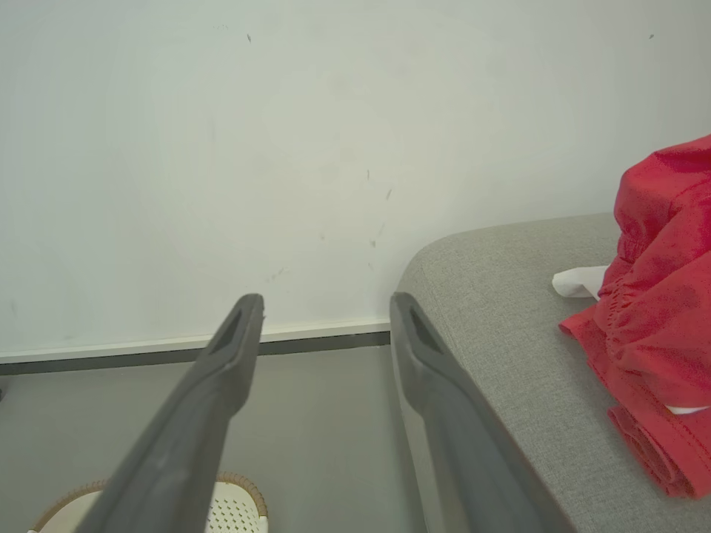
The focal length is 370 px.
Q: Answer this for the image: the seat at pixel (503, 295) closer to the camera than the clothing at pixel (703, 295)? Answer yes or no.
A: No.
Q: What's the camera depth reading for the spot at (189, 85) in millimeters?
A: ~533 mm.
Q: Is the spot at (76, 400) less than 500 mm away from where the picture was taken? Answer yes or no.
A: No.
Q: The spot at (578, 85) is it farther from camera than the spot at (531, 366)? Answer yes or no.
A: Yes.
